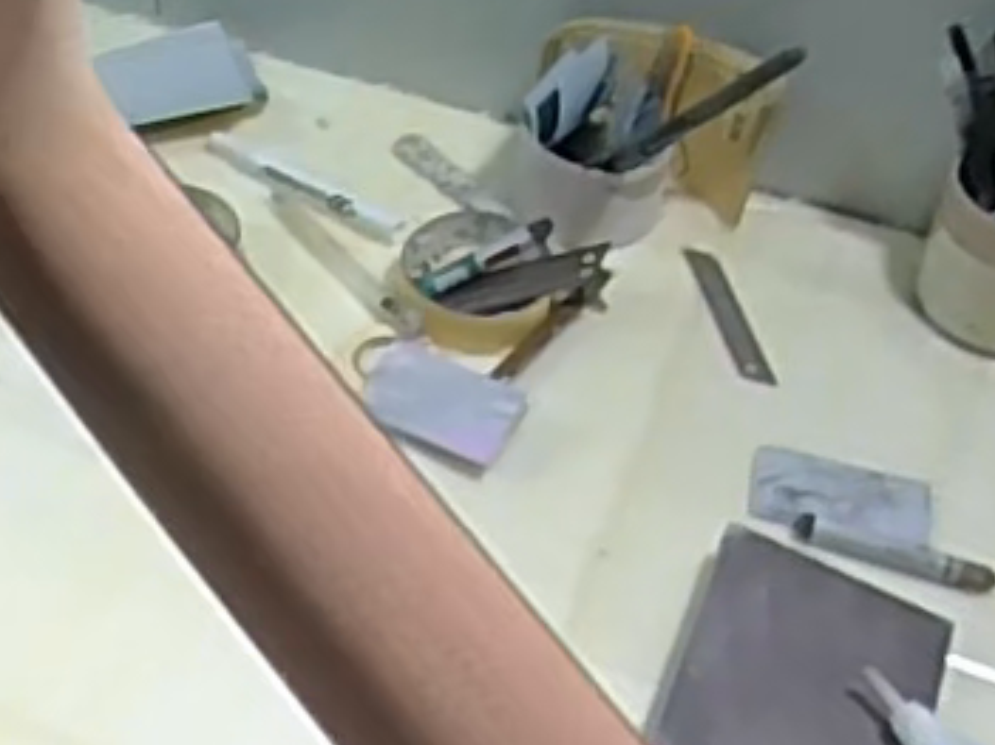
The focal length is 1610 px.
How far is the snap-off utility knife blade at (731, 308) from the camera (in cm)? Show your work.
Edges: (696, 247), (761, 384)
Real size ≈ 7.6 cm
Apparent size = √((761 - 696)² + (384 - 247)²) = 152 px
Distance = focal length · real size / apparent size = 1610 · 7.6 / 152 = 80.5 cm
